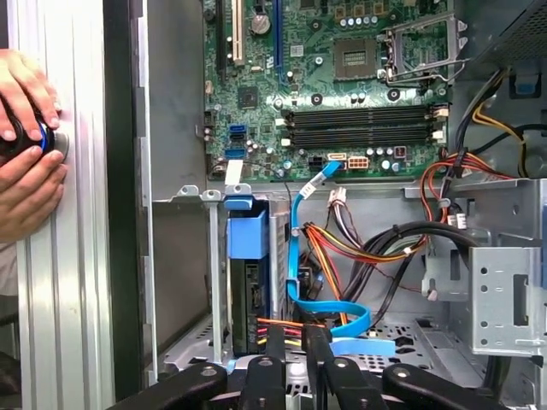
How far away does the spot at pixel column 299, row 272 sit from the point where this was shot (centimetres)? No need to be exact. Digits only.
33

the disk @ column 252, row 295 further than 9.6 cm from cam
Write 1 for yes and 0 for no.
1

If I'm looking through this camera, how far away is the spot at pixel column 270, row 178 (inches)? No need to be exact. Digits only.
14

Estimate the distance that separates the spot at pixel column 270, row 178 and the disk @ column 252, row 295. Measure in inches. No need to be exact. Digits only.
6

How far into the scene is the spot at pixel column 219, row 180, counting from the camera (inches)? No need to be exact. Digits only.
15

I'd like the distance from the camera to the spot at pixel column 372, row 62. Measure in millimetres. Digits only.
332

